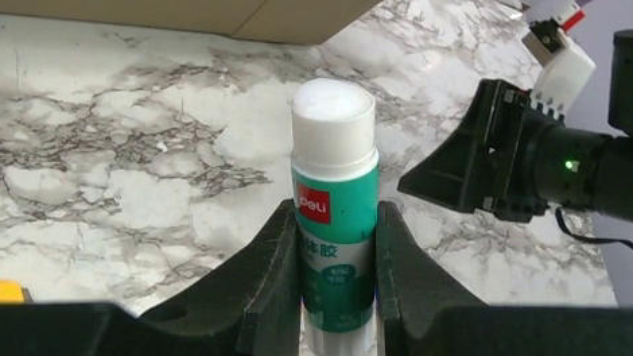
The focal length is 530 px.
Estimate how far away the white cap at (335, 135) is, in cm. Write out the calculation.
Actual span ≈ 2.1 cm
Opposite edges: (335, 80), (335, 180)
Apparent span = 180 - 80 = 100 px
Depth = focal length × actual span / apparent span = 530 × 2.1 / 100 = 11.1 cm
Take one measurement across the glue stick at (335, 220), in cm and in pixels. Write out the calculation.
Actual span ≈ 1.8 cm
Opposite edges: (298, 220), (376, 220)
Apparent span = 376 - 298 = 78 px
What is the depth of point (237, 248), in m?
0.397
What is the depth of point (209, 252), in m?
0.381
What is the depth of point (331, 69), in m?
0.537
